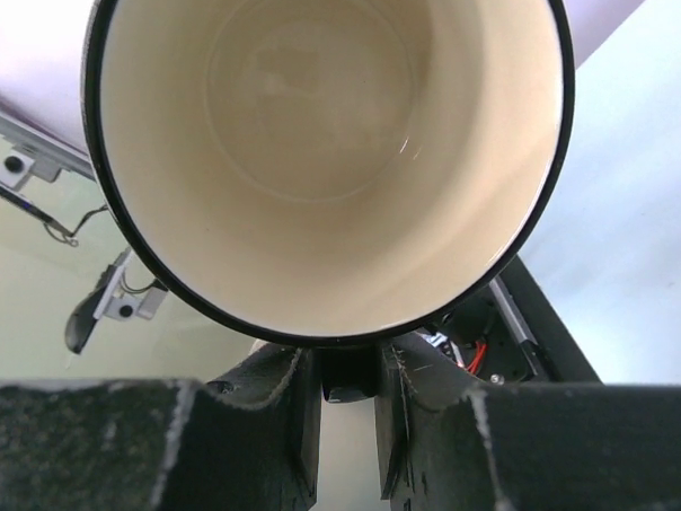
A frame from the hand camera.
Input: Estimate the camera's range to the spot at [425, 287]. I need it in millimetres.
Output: 110 mm
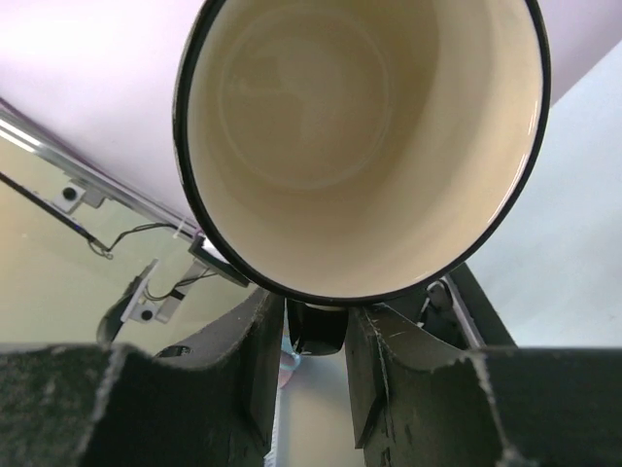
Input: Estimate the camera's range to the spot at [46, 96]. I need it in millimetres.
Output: 637 mm
